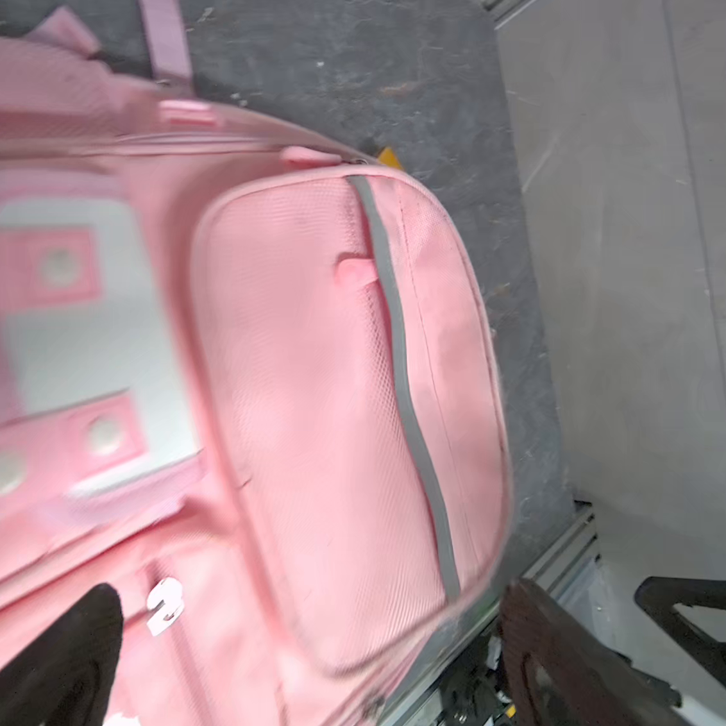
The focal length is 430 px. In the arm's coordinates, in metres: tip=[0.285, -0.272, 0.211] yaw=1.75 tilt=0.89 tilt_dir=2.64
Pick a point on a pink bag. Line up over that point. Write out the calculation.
Pink bag: pixel (93, 332)
Going straight down, the gripper lands at: (153, 540)
Offset right in the picture ≈ -0.030 m
Offset up in the picture ≈ 0.075 m
Picture right, in the arm's axes = (cos(yaw), sin(yaw)) = (cos(1.75), sin(1.75)) = (-0.178, 0.984)
Picture up, in the arm's axes = (-sin(yaw), cos(yaw)) = (-0.984, -0.178)
Move = offset right × picture right + offset up × picture up = -0.030 × (-0.178, 0.984) + 0.075 × (-0.984, -0.178) = (-0.068, -0.043) m
Goal = tip + move = (0.285, -0.272) + (-0.068, -0.043) = (0.217, -0.315) m
Length of the move = √((-0.068)² + (-0.043)²) = 0.080 m
Lined up already (within 0.02 m)? 0.080 ≥ 0.02, so no
